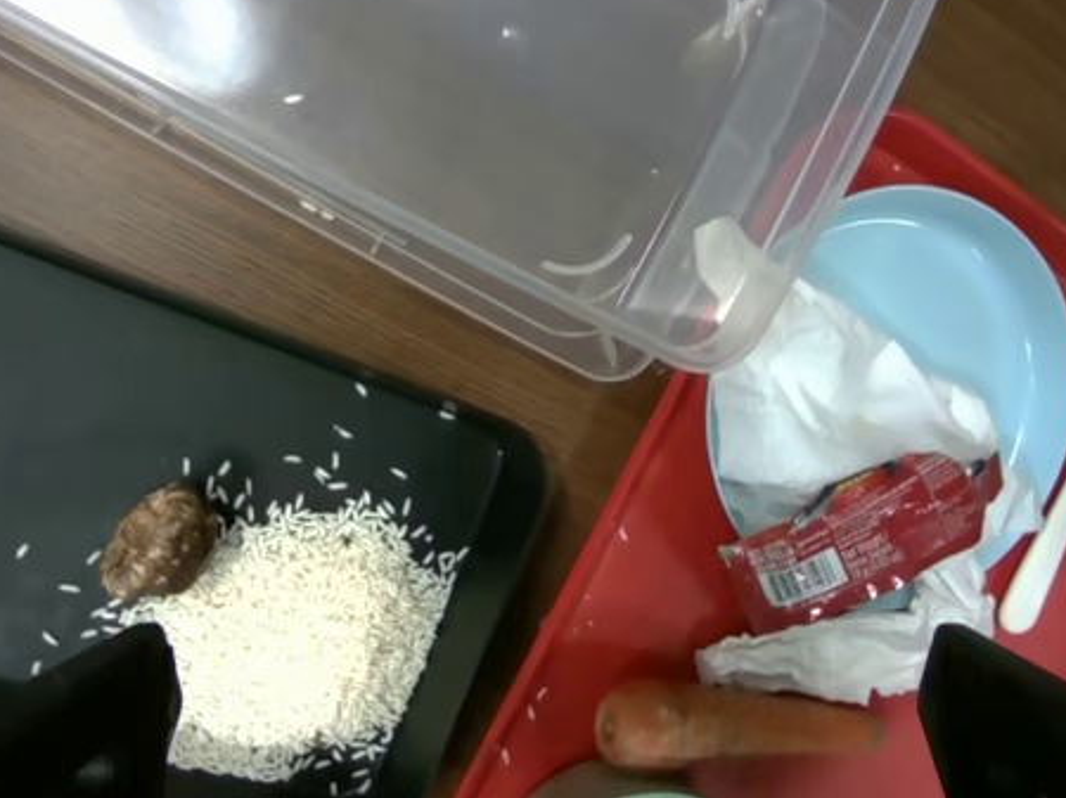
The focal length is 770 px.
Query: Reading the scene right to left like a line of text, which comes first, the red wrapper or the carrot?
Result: the red wrapper
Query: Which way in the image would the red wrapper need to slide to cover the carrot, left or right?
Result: left
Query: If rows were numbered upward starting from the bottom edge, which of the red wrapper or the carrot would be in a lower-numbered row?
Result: the carrot
